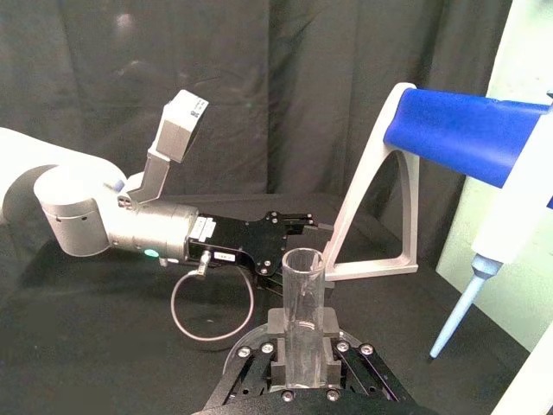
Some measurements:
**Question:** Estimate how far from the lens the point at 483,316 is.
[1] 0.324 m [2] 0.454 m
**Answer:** [2]

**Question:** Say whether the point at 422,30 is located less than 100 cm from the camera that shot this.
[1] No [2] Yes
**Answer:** [2]

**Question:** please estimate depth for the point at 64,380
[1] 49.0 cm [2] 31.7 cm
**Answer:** [2]

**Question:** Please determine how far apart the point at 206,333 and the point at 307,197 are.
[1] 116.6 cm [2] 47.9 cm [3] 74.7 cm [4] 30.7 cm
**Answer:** [2]

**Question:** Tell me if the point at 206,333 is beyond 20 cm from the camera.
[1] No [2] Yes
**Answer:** [2]

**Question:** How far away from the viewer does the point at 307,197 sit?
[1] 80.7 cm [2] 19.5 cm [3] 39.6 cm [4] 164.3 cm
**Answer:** [1]

